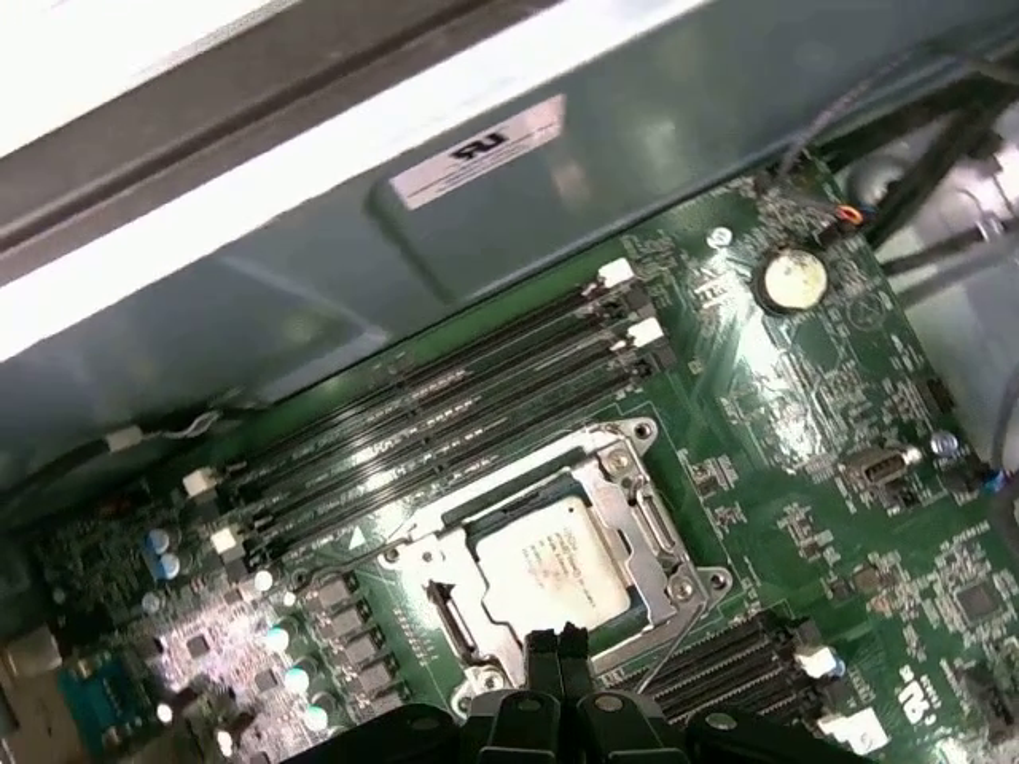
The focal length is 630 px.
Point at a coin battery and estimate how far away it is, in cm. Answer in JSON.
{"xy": [792, 279], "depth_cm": 20.5}
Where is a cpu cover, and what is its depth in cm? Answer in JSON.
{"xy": [417, 562], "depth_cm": 21.0}
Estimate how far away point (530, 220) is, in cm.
15.7
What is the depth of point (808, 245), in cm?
21.0
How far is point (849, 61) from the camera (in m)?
0.16
